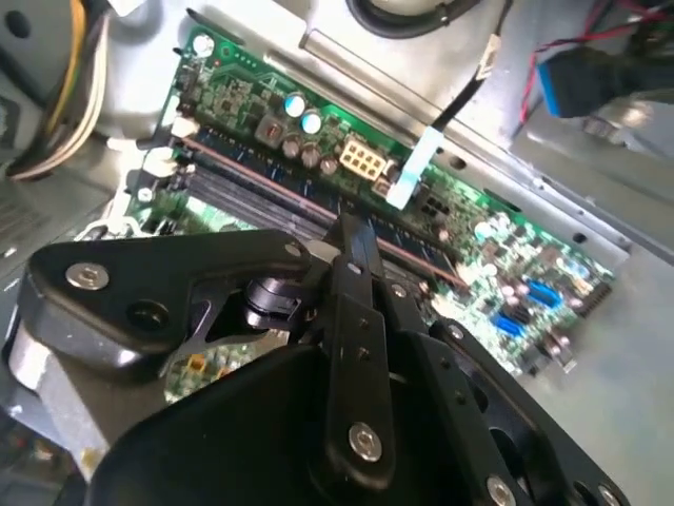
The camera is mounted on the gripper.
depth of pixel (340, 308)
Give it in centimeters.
Approximately 9.5 centimeters.
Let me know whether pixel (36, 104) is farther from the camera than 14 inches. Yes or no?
no
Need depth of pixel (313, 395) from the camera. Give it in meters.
0.075 meters from the camera.
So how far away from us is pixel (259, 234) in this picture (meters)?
The camera is 0.110 meters from pixel (259, 234).
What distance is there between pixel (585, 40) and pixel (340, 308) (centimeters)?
About 13.3 centimeters apart.
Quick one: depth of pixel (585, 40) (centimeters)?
Maybe 14.5 centimeters.
